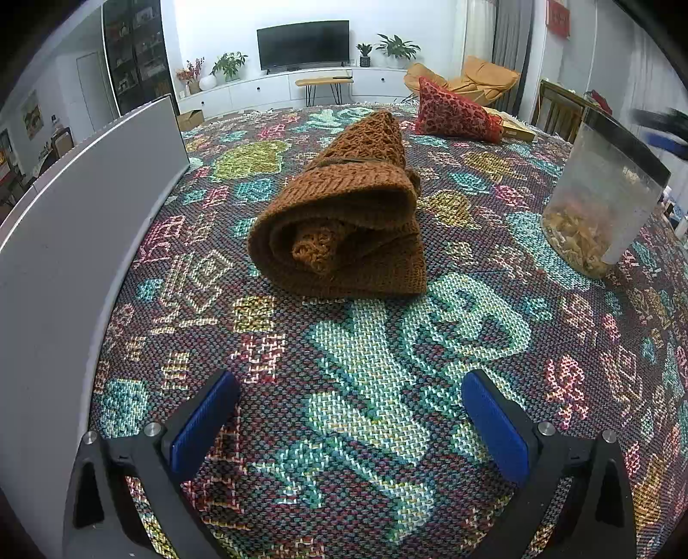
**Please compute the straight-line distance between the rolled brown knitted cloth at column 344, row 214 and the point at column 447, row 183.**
14.7 centimeters

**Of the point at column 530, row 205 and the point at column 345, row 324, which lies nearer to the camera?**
The point at column 345, row 324

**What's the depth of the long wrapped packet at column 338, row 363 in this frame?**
No long wrapped packet in view

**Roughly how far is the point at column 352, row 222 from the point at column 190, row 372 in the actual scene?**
10.3 centimeters

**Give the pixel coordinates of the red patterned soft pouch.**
column 456, row 112

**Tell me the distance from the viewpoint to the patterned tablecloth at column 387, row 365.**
11.3 centimeters

